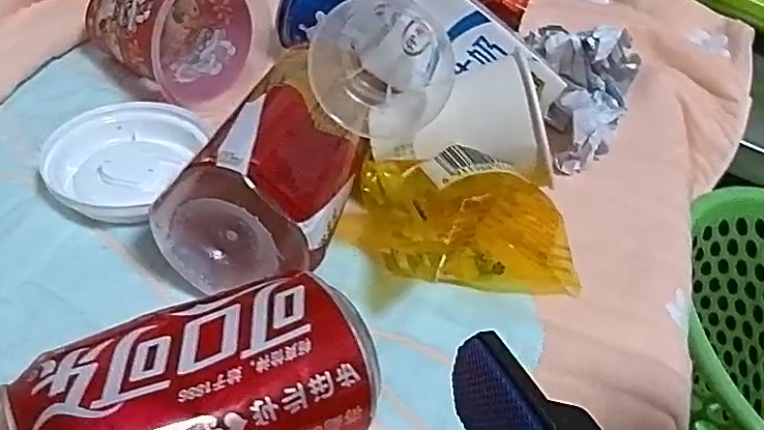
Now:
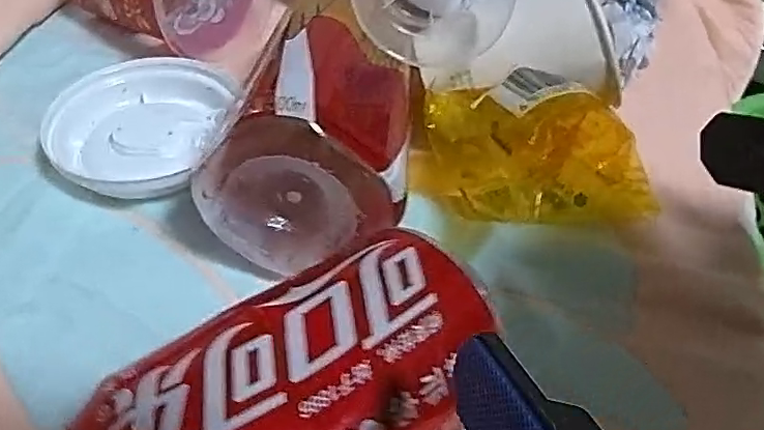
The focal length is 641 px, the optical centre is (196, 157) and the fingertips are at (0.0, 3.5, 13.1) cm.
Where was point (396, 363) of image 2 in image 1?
[264, 373]
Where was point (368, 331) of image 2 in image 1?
[247, 345]
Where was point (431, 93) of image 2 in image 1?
[372, 161]
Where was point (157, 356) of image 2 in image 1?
[84, 342]
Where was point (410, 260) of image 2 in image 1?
[297, 295]
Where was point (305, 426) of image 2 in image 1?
[181, 409]
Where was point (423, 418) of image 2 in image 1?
[282, 422]
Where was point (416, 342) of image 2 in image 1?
[285, 360]
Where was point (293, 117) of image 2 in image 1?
[230, 169]
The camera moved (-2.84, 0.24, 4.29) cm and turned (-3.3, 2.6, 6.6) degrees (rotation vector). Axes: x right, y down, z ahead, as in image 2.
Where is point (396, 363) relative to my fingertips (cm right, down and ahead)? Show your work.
In image 1: (264, 373)
Lens distortion: too large to triangulate
Depth ≈ 13.8 cm
Right of the camera ≈ 4.6 cm
Down from the camera ≈ 4.8 cm
Offset = (right, down, depth) - fingertips = (4.6, 4.8, 13.8) - (0.0, 3.5, 13.1) = (4.6, 1.3, 0.7) cm
Would the fingertips close on that exact spot? maybe
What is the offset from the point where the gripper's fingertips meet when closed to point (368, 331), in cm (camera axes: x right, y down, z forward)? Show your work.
In image 1: (247, 345)
Lens distortion: small
With the camera's turn undone = (247, 345) rotated by (3.3, -2.6, -6.6) degrees = (236, 300)
Parallax in x = 236 - 368 = -132 px
Pixels from centre = 236 - 196 = 40 px
Depth = (focal length × move right - pixels from centre × move ahead) / parallax = (641 × (-2.84) - 40 × 4.29) / (-132) = (-1820.44 - 171.6) / (-132) = -1992.04 / (-132) = 15.1 cm
Right of the camera ≈ 4.3 cm
Down from the camera ≈ 4.3 cm
Offset = (right, down, depth) - fingertips = (4.3, 4.3, 15.1) - (0.0, 3.5, 13.1) = (4.3, 0.8, 2.0) cm
Would the fingertips close on that exact spot? no
